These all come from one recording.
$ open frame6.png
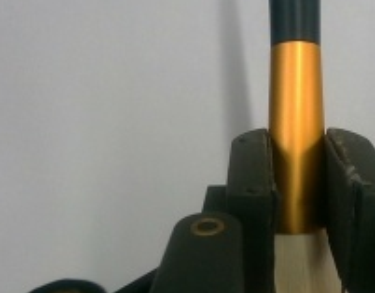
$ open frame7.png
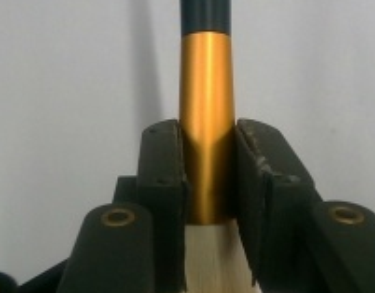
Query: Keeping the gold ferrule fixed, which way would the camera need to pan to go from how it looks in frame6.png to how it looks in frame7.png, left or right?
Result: Right.
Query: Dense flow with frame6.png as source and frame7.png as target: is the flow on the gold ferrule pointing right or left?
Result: Left.
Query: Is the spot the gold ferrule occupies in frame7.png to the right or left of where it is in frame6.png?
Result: Left.
